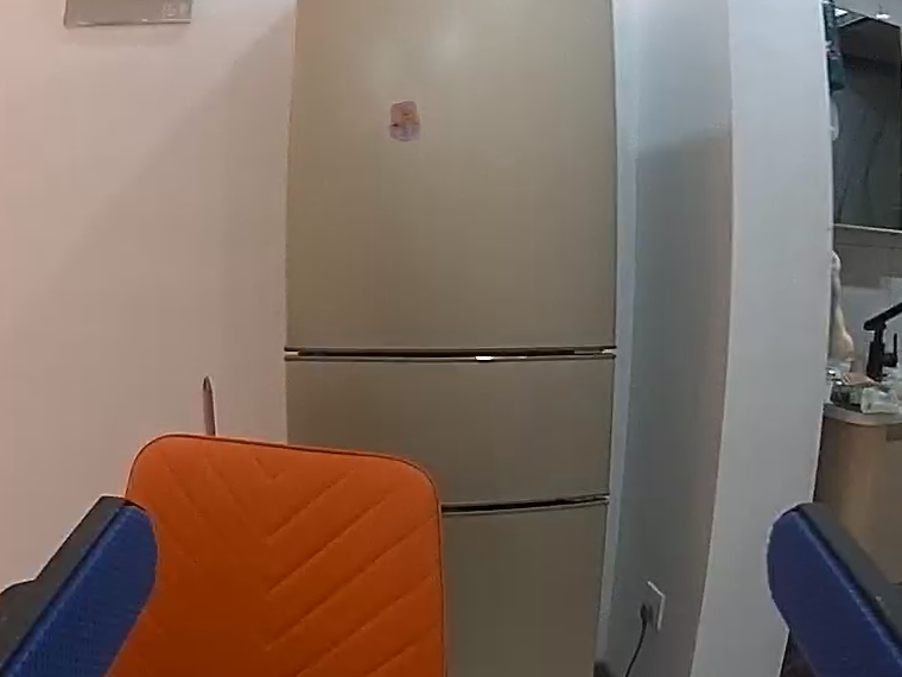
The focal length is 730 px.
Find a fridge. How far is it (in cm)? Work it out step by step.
Pixel: (450, 108)
Endpoints: (287, 295), (613, 300)
Size in pixels = √((613 - 287)² + (300 - 295)²) = 326 px
Actual size ≈ 50.9 cm
Distance = focal length × actual size / size in pixels = 730 × 50.9 / 326 = 114.0 cm
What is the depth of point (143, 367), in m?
1.52
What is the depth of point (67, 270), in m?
1.49
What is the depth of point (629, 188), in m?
1.70
